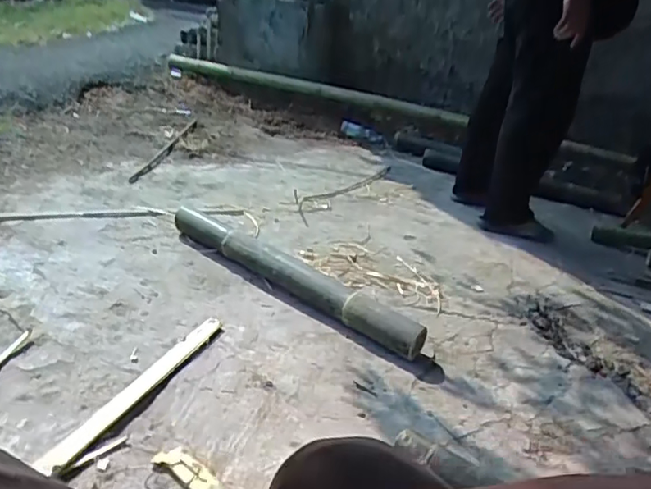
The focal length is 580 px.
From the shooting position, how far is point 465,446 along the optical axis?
1.111 m

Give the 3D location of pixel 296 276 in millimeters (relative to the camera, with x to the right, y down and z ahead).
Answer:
(-78, 87, 1549)

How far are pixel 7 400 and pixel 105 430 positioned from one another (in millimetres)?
224

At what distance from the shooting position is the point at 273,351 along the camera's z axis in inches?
53.17

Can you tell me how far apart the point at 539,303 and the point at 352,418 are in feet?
2.693

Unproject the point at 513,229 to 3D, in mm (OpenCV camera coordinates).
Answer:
(772, -62, 2364)

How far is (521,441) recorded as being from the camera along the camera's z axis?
1154mm

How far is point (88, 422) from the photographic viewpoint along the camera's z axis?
1.089m

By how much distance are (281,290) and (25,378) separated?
660 millimetres

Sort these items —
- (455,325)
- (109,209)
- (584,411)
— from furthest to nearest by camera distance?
(109,209)
(455,325)
(584,411)

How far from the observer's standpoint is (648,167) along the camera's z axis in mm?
2513

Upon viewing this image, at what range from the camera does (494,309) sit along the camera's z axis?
163.1 centimetres

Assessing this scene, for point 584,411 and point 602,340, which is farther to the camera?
point 602,340

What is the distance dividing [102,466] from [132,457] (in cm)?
5.5

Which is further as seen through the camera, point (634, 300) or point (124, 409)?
point (634, 300)

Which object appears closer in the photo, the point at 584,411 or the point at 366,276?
the point at 584,411

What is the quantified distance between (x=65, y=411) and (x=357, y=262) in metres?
0.992

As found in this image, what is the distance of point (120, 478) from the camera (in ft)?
3.143

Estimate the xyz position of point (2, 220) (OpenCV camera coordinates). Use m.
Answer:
(-1.080, -0.081, 1.928)

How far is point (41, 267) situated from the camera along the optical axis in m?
1.613

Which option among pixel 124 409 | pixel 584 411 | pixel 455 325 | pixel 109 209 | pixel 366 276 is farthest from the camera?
pixel 109 209

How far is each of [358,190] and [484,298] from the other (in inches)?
41.82

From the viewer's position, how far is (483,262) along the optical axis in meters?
1.935
